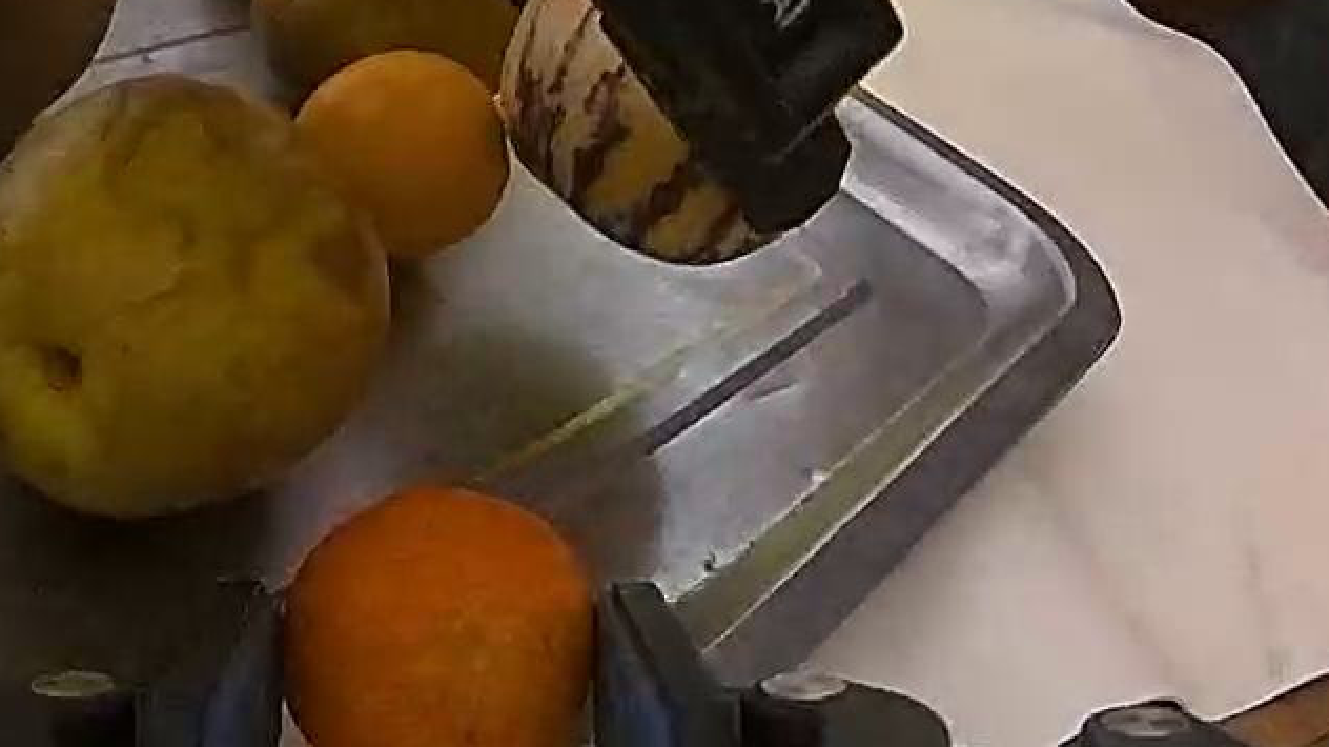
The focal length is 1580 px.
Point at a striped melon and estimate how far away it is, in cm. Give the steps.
Pixel: (587, 129)
Edges: (516, 29), (700, 263)
Size in pixels = sqrt((700 - 516)^2 + (263 - 29)^2) = 298 px
Physical size ≈ 4.5 cm
Depth = focal length * physical size / size in pixels = 1580 * 4.5 / 298 = 23.9 cm
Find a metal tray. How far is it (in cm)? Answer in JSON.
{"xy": [751, 432], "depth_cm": 26.0}
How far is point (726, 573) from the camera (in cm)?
22.8
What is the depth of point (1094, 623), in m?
0.25
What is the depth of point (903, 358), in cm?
28.9
